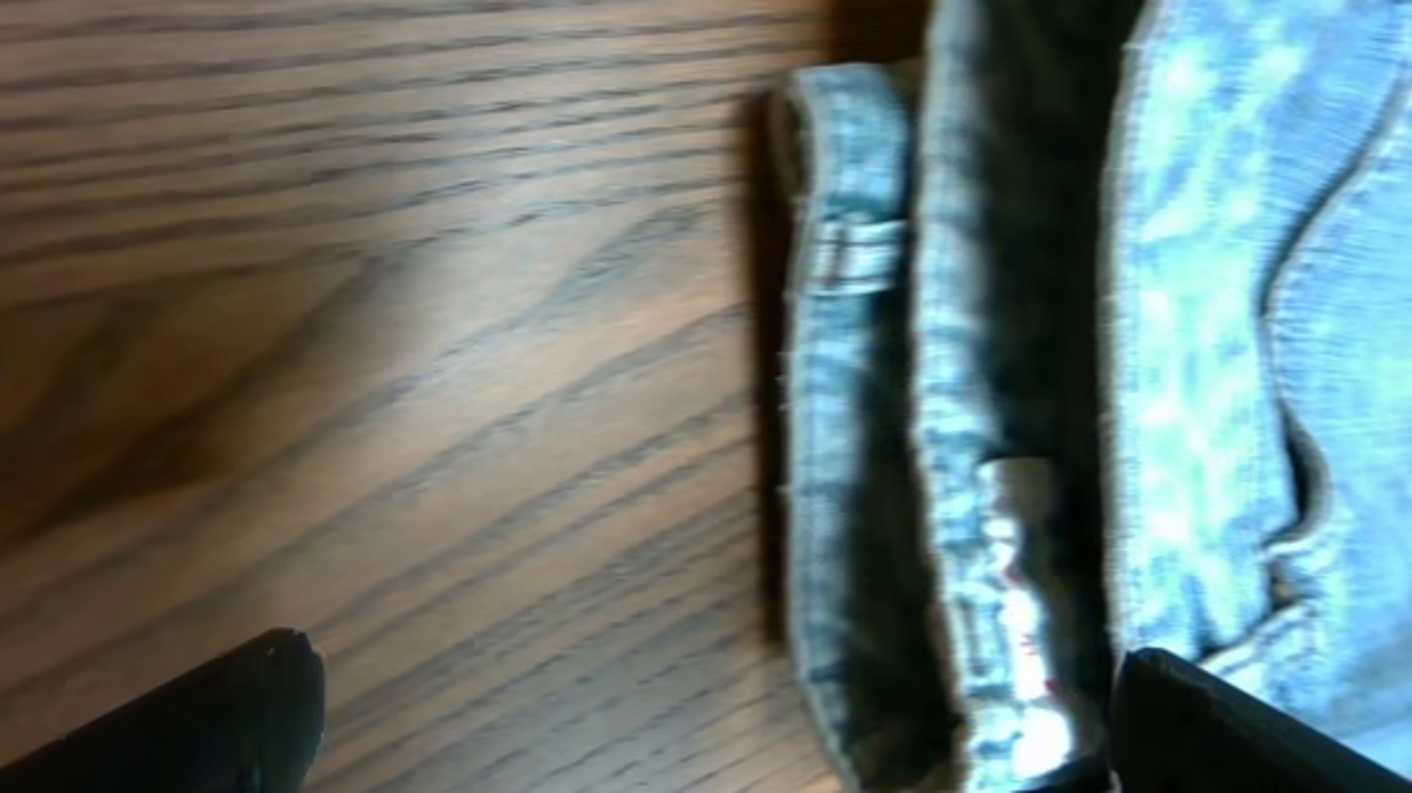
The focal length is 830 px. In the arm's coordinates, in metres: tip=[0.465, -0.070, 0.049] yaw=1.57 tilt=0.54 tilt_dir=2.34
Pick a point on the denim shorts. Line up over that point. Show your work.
Denim shorts: pixel (1163, 291)
Spot straight below the gripper: (590, 548)
Offset right in the picture ≈ 0.071 m
Offset up in the picture ≈ 0.045 m
Picture right, in the arm's axes = (cos(yaw), sin(yaw)) = (cos(1.57), sin(1.57)) = (0.001, 1.000)
Picture up, in the arm's axes = (-sin(yaw), cos(yaw)) = (-1.000, 0.001)
Move = offset right × picture right + offset up × picture up = 0.071 × (0.001, 1.000) + 0.045 × (-1.000, 0.001) = (-0.045, 0.071) m
Target = tip + move = (0.465, -0.070) + (-0.045, 0.071) = (0.420, 0.001) m
Distance to move = √((-0.045)² + 0.071²) = 0.084 m
Lined up already (within 0.02 m)? 0.084 ≥ 0.02, so no
